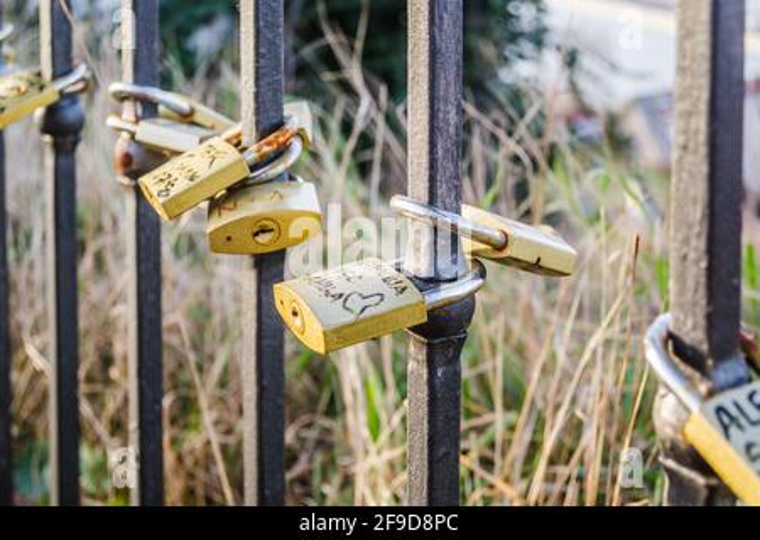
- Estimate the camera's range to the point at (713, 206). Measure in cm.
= 39.7
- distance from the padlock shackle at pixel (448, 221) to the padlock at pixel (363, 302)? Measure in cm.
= 3.3
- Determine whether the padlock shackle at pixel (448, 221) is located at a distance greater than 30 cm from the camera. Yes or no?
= yes
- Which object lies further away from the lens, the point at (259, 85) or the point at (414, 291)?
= point at (259, 85)
